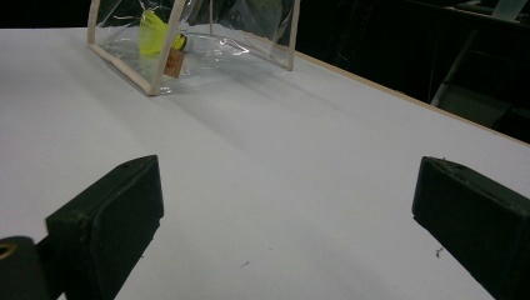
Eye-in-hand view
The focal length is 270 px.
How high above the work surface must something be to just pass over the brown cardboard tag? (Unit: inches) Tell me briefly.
It reaches 2 in.

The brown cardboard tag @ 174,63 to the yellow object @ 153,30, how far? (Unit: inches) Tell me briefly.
roughly 3 in

